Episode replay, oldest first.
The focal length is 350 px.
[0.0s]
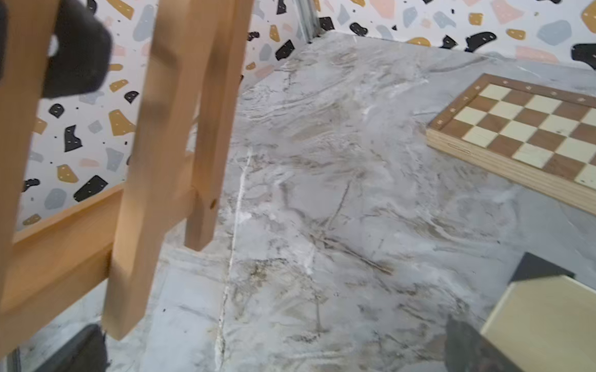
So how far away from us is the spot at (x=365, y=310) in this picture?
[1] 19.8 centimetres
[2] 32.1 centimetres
[2] 32.1 centimetres
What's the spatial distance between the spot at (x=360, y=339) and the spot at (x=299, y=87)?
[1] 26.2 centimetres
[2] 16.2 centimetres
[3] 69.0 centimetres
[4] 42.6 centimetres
[4] 42.6 centimetres
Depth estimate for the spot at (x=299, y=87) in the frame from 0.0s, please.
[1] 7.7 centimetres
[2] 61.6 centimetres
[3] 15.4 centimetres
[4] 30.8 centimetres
[2] 61.6 centimetres
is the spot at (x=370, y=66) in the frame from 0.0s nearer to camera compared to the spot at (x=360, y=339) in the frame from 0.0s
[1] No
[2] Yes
[1] No
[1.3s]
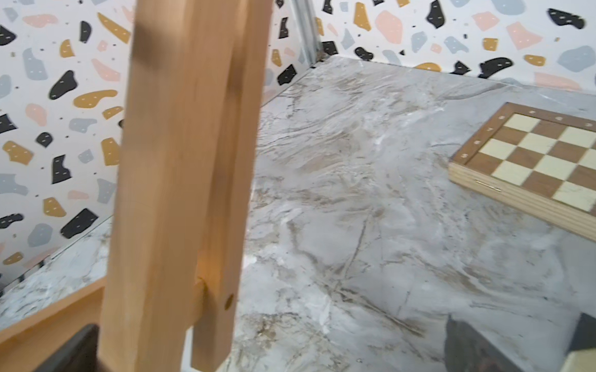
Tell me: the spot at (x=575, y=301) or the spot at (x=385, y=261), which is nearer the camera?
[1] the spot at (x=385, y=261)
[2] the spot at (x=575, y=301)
[2] the spot at (x=575, y=301)
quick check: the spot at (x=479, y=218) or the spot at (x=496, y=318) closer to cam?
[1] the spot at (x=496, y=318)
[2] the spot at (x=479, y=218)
[1] the spot at (x=496, y=318)
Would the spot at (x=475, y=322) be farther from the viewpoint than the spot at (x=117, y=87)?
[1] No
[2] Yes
[1] No
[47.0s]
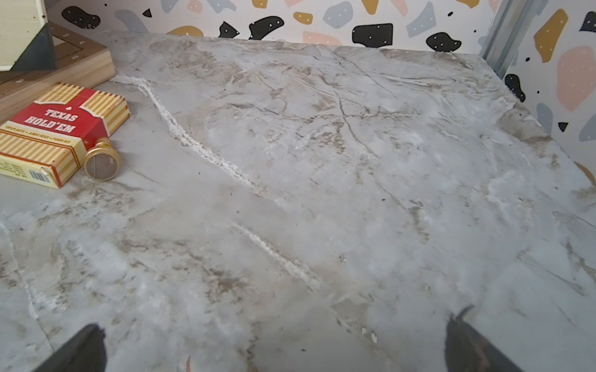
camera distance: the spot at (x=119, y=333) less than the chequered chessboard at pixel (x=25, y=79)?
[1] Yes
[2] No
[1] Yes
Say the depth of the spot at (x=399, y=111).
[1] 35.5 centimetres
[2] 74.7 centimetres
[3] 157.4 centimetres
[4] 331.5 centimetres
[1] 35.5 centimetres
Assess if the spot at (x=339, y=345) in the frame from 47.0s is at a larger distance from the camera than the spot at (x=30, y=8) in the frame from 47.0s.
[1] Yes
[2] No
[2] No
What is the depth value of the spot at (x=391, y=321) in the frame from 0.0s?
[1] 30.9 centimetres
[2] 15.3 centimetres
[1] 30.9 centimetres
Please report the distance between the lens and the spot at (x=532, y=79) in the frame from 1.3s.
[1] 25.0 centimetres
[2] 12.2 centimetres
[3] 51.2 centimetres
[3] 51.2 centimetres
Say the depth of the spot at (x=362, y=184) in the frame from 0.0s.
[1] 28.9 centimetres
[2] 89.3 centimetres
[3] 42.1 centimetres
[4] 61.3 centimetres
[3] 42.1 centimetres
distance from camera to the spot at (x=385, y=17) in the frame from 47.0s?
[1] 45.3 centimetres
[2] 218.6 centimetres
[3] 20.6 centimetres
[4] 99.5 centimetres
[1] 45.3 centimetres
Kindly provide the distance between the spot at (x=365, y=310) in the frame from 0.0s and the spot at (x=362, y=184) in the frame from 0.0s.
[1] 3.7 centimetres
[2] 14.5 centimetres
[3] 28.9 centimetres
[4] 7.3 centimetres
[2] 14.5 centimetres
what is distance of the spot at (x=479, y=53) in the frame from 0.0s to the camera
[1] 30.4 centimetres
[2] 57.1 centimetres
[2] 57.1 centimetres
